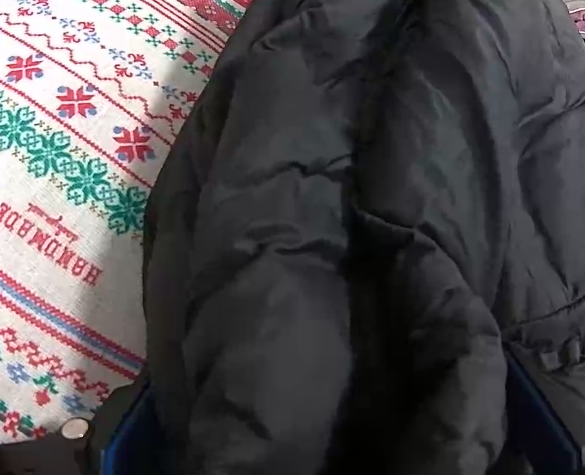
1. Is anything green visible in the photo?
Yes, there is.
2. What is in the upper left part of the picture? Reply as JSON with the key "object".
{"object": "patterned cloth"}
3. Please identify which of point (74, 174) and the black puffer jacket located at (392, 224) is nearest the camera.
black puffer jacket located at (392, 224)
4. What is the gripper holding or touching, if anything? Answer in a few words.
Black puffy fabric, apparently a jacket
